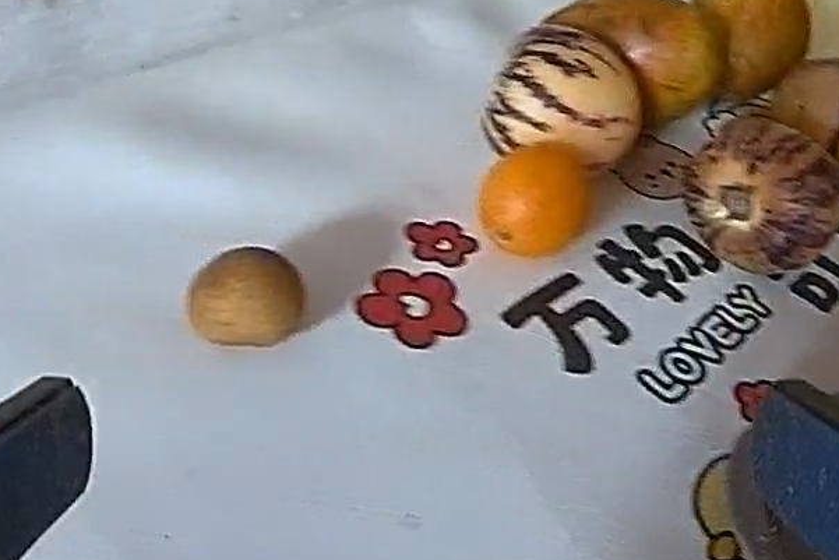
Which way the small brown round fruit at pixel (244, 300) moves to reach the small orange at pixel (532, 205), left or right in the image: right.
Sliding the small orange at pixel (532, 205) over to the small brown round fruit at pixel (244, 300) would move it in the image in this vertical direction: down.
